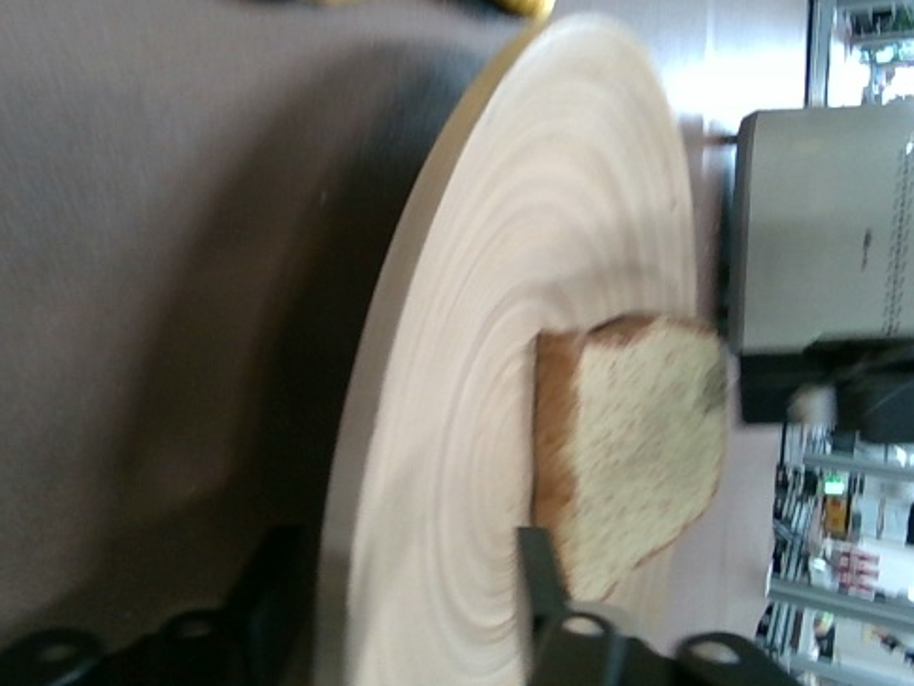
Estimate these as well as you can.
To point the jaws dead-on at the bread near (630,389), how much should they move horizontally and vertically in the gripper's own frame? right by 3.2 inches, up by 0.8 inches
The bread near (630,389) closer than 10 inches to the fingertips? yes
